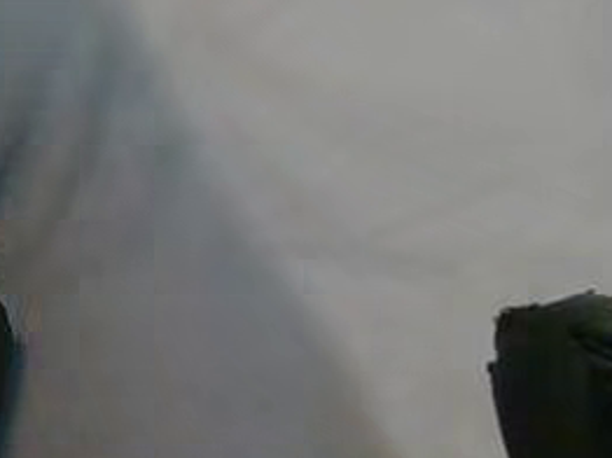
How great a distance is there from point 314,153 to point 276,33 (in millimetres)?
47

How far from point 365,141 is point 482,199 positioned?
35 mm

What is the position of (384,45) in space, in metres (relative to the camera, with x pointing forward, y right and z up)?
(0.276, 0.021, 0.051)

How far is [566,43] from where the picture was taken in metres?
0.264

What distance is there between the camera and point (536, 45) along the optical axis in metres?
0.266

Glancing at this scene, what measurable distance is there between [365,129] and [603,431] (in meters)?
0.184

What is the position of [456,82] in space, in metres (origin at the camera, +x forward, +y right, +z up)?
(0.264, 0.040, 0.039)

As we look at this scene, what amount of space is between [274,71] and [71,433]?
18.2cm

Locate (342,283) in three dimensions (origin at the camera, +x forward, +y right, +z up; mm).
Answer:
(234, 8, -14)

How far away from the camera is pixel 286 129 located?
0.870 feet

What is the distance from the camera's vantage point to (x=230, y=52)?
285 mm

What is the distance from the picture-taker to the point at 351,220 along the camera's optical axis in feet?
0.806

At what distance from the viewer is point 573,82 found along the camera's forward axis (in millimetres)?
258

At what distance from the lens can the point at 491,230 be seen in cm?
24.0

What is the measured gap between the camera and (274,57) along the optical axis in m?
0.280

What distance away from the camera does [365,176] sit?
0.253m
